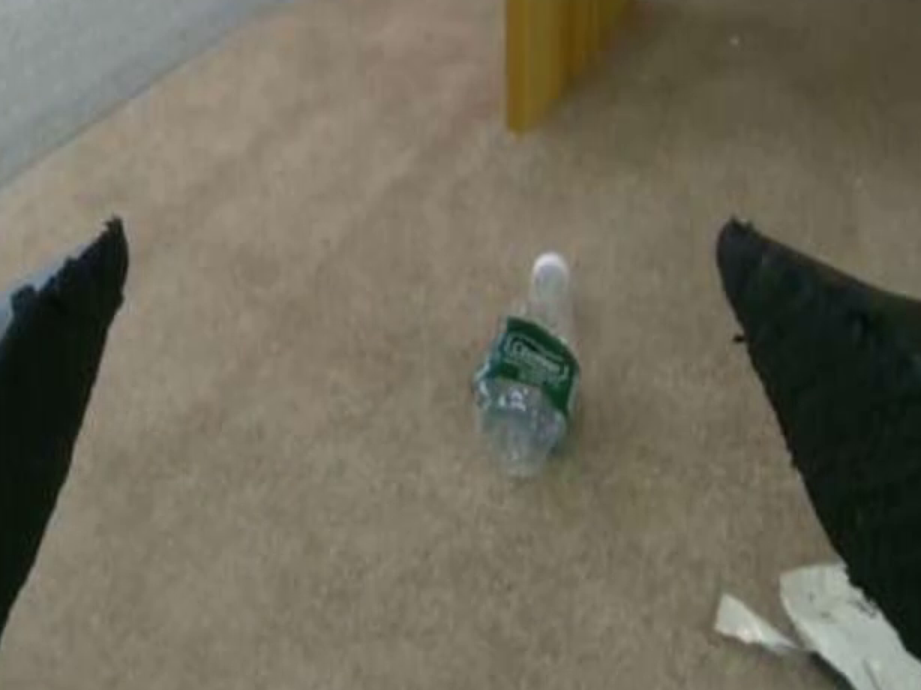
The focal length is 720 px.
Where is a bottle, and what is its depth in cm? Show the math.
Position in the image: (527, 392)
Opposite edges: (482, 364), (578, 364)
Span in the image = 578 - 482 = 96 px
True span ~ 7.1 cm
Distance from the camera = focal length * true span / span in the image = 720 * 7.1 / 96 = 53.2 cm
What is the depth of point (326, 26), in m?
1.180
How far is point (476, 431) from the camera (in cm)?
54.3
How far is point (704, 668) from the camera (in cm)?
39.8
